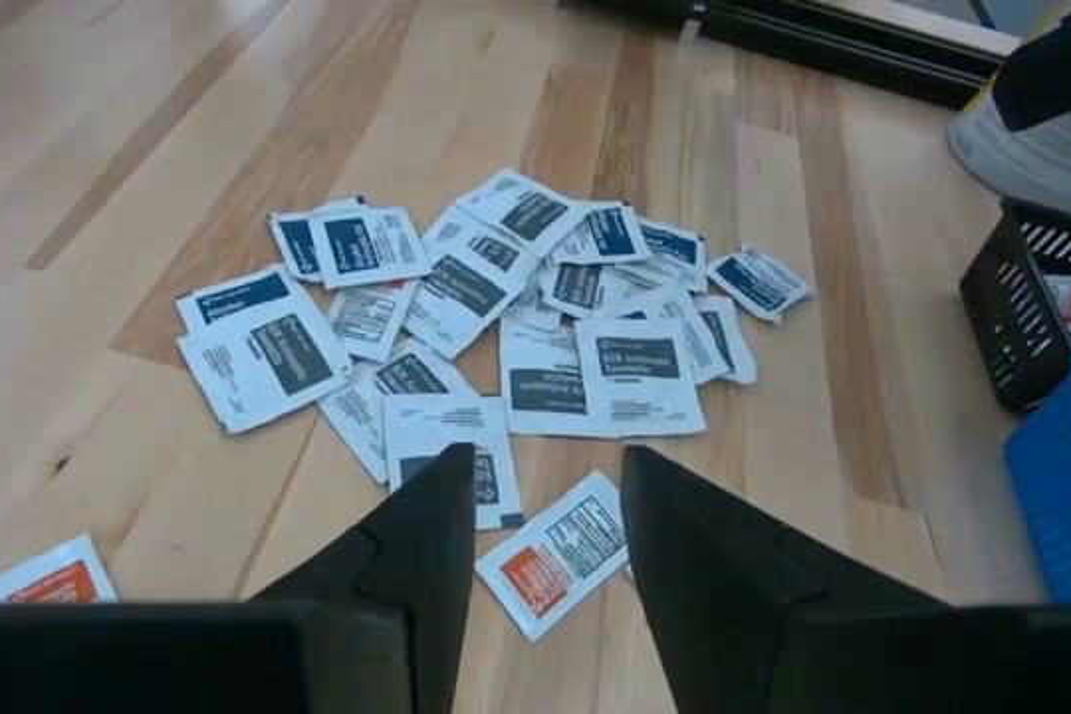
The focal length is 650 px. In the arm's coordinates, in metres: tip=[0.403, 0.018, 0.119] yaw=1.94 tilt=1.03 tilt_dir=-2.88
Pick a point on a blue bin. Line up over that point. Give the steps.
Blue bin: at (1064, 449)
Where the gripper would land: (450, 654)
Gap right in the image ≈ 0.246 m
Gap up in the image ≈ 0.079 m
Image right, in the arm's axes = (cos(yaw), sin(yaw)) = (cos(1.94), sin(1.94)) = (-0.361, 0.933)
Image up, in the arm's axes = (-sin(yaw), cos(yaw)) = (-0.933, -0.361)
Move = gap right × image right + gap up × image up = 0.246 × (-0.361, 0.933) + 0.079 × (-0.933, -0.361) = (-0.163, 0.201) m
New position = tip + move = (0.403, 0.018) + (-0.163, 0.201) = (0.240, 0.219) m
Length of the move = √((-0.163)² + 0.201²) = 0.259 m
Lined up before the move (within 0.02 m)? 0.259 ≥ 0.02, so no
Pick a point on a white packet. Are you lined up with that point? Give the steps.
White packet: at (548, 566)
Where the gripper would land: (450, 654)
Gap right in the image ≈ 0.034 m
Gap up in the image ≈ 0.031 m
Image right, in the arm's axes = (cos(yaw), sin(yaw)) = (cos(1.94), sin(1.94)) = (-0.361, 0.933)
Image up, in the arm's axes = (-sin(yaw), cos(yaw)) = (-0.933, -0.361)
Move = gap right × image right + gap up × image up = 0.034 × (-0.361, 0.933) + 0.031 × (-0.933, -0.361) = (-0.041, 0.021) m
New position = tip + move = (0.403, 0.018) + (-0.041, 0.021) = (0.362, 0.039) m
Length of the move = √((-0.041)² + 0.021²) = 0.046 m
Lined up (within 0.02 m)? 0.046 ≥ 0.02, so no
